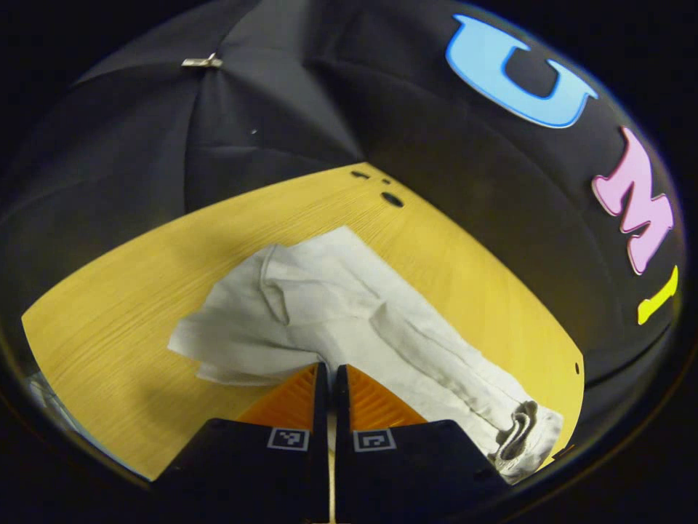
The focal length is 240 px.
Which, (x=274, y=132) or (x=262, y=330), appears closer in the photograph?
(x=262, y=330)

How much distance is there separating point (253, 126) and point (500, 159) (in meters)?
0.54

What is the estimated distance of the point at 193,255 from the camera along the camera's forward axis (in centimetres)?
20.3

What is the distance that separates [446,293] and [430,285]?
0.104ft

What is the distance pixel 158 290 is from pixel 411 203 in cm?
50.2

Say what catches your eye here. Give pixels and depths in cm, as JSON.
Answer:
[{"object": "trousers", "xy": [348, 320], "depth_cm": 20.1}]

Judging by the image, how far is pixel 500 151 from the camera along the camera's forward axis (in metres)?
0.31

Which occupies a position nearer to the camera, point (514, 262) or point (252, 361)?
point (252, 361)

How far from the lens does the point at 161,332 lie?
134 millimetres

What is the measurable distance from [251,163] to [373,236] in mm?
403

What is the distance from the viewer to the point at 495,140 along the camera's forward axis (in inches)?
11.77

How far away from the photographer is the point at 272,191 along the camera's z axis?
0.35m

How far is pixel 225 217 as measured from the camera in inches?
10.33

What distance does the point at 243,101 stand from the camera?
1.219ft

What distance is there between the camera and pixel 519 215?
1.196 feet

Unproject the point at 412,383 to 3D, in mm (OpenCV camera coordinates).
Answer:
(61, 126, 183)

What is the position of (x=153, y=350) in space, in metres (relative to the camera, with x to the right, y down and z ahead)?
(-0.150, 0.078, 0.120)

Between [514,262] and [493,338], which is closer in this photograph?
[493,338]
